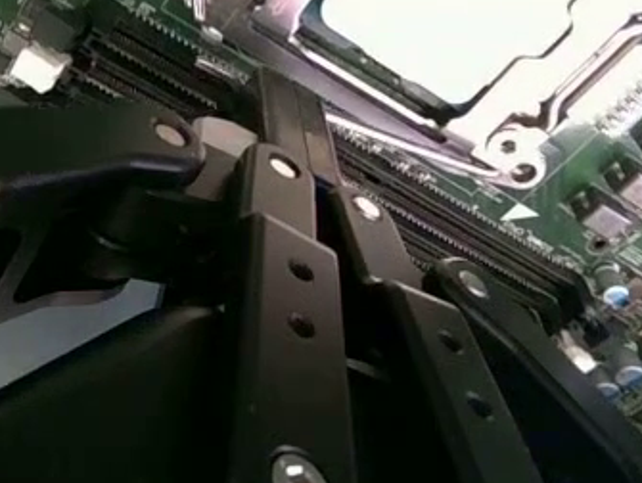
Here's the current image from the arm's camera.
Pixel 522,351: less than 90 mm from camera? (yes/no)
No

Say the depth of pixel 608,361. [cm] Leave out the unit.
22.4

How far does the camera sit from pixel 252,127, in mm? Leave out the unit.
139

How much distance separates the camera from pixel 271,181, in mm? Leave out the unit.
112

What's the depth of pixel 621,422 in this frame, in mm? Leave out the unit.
108

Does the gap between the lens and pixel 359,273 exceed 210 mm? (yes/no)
No

